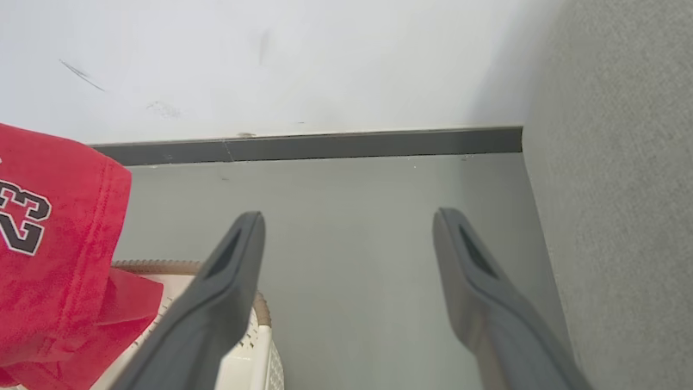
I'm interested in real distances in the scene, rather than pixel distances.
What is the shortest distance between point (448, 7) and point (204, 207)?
0.395 m

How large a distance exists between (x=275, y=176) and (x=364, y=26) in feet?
0.817

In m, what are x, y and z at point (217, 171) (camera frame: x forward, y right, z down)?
(0.633, -0.191, -0.035)

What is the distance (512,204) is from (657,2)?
32.2 cm

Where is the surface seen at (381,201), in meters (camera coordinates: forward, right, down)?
(0.563, 0.046, 0.008)

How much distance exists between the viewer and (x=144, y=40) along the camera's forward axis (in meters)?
0.487

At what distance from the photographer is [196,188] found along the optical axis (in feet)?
2.029

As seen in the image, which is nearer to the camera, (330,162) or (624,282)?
(624,282)

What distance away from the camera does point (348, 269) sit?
1.660 feet

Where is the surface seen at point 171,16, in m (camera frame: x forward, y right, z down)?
(0.460, -0.189, -0.193)

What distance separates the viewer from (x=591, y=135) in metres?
0.283

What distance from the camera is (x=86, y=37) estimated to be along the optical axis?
48.9 centimetres

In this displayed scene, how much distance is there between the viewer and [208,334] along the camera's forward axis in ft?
0.251

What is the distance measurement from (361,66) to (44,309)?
390 millimetres

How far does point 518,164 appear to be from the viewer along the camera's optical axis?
575 millimetres

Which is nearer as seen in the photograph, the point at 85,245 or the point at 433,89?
the point at 85,245

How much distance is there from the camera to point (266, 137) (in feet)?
1.954

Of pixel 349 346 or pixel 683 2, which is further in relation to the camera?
pixel 349 346

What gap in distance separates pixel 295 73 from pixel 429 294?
0.970ft

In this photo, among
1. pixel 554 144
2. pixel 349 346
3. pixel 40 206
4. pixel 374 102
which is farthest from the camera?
pixel 374 102

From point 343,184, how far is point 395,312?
0.196m

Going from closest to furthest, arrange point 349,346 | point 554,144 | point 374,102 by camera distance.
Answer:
point 554,144
point 349,346
point 374,102

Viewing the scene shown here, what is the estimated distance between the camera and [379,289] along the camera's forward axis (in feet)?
1.592
